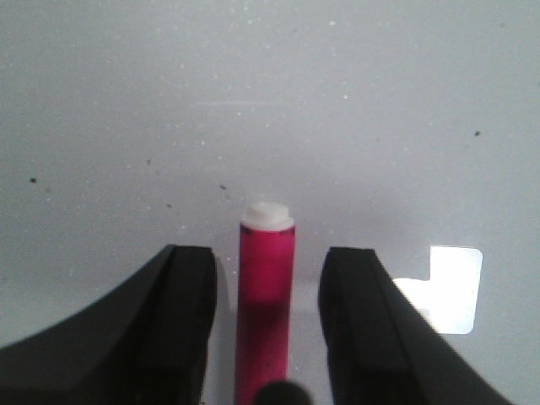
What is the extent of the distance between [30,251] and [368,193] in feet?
0.343

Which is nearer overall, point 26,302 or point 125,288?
point 125,288

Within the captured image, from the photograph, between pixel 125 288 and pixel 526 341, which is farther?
pixel 526 341

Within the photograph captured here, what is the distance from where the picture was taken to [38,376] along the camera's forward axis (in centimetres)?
6.1

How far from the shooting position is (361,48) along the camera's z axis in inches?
4.72

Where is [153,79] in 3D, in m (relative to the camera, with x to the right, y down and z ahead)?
(-0.034, -0.030, 0.121)

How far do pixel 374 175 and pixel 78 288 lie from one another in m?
0.098

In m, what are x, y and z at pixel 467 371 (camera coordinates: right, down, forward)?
(0.034, 0.032, 0.071)

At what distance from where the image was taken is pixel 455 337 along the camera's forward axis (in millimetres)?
132

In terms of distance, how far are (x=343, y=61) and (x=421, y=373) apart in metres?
0.084

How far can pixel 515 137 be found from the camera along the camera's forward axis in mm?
124

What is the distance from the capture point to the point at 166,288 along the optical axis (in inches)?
3.70

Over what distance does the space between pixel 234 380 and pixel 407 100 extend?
0.101 m

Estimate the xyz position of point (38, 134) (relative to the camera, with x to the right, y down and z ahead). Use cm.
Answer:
(-6.9, -1.5, 12.3)

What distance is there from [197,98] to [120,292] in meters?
0.060

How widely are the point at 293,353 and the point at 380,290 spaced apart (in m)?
0.051

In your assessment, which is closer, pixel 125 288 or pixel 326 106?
pixel 125 288

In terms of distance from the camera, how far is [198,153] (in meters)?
0.124

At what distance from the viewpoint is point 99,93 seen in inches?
4.78

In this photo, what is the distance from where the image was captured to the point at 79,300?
0.130m

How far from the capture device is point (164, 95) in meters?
0.122
